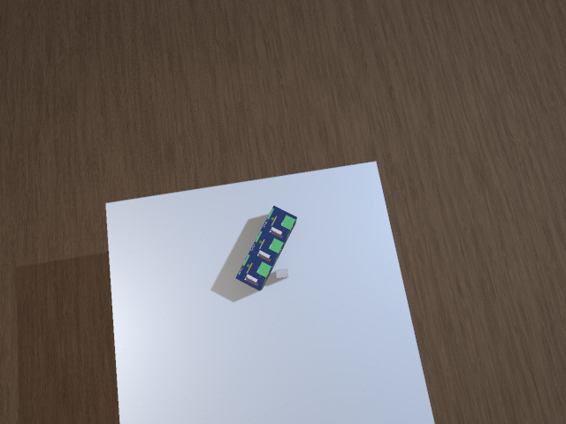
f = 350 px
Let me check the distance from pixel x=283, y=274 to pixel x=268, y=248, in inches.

2.7 in

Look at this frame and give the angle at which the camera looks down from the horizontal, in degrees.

79 deg

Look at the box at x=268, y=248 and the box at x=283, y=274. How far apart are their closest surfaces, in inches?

0.4 in

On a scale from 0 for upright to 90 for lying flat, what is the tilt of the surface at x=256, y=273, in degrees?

90 deg

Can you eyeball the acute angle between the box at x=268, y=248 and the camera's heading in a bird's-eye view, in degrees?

27 deg

